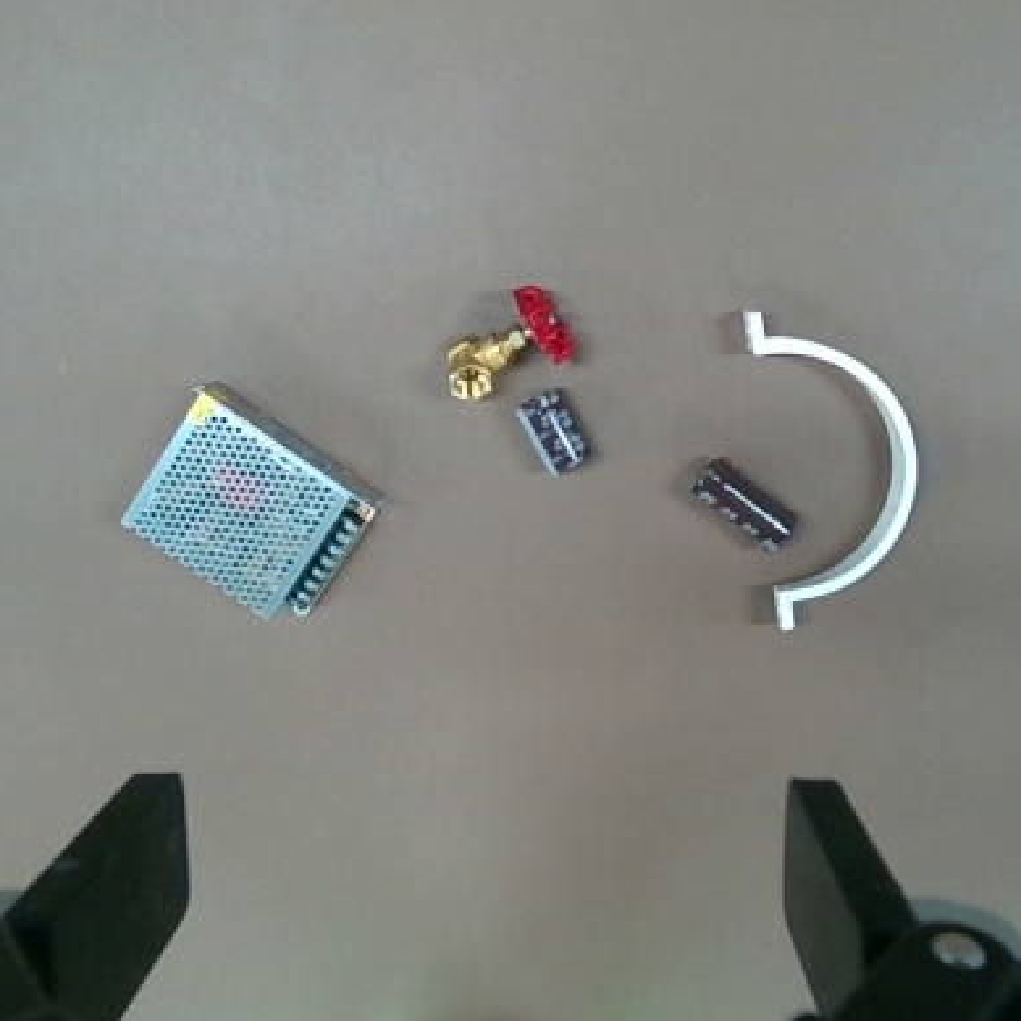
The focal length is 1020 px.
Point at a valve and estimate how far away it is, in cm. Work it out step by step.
Position in the image: (479, 360)
Edges: (450, 364), (558, 317)
Apparent span = √((558 - 450)² + (364 - 317)²) = 118 px
Real span ≈ 7.1 cm
Distance = focal length × real span / apparent span = 1020 × 7.1 / 118 = 61.4 cm
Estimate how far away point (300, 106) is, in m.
0.615
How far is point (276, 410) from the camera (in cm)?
64.6
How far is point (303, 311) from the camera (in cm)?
63.5
